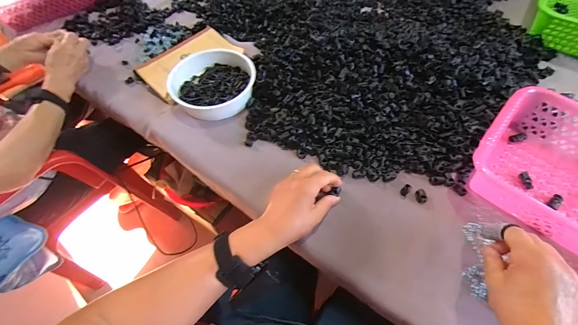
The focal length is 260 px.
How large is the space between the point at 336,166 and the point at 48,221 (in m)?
0.676

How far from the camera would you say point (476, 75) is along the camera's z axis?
1.554ft

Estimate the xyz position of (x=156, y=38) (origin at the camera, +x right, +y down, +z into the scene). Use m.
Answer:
(-0.321, -0.302, 0.631)

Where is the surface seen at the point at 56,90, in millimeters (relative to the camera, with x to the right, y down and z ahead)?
(-454, -140, 506)

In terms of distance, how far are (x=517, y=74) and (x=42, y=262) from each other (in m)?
1.089

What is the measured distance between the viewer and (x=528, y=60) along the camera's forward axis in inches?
20.49

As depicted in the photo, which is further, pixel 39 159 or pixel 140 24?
pixel 140 24

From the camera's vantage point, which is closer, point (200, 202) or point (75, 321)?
point (75, 321)

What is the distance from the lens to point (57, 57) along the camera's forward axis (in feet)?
1.687

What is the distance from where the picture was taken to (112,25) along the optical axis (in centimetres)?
65.4

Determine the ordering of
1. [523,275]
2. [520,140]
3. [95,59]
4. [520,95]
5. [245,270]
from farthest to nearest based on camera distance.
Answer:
1. [95,59]
2. [520,140]
3. [520,95]
4. [245,270]
5. [523,275]

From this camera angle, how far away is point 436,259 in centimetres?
36.3

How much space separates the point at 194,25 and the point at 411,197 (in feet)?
2.129

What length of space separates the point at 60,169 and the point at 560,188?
0.907m

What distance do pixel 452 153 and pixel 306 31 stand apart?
361 millimetres

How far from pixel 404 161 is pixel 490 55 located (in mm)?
281

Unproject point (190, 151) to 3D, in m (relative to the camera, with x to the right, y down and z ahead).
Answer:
(-0.178, -0.021, 0.468)

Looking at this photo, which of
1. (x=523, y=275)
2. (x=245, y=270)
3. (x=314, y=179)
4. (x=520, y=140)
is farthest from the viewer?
(x=520, y=140)

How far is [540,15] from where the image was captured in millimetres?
549

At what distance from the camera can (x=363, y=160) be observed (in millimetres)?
433

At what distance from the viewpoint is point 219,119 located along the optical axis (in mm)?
492

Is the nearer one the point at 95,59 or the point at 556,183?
the point at 556,183

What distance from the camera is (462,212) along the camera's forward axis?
15.44 inches
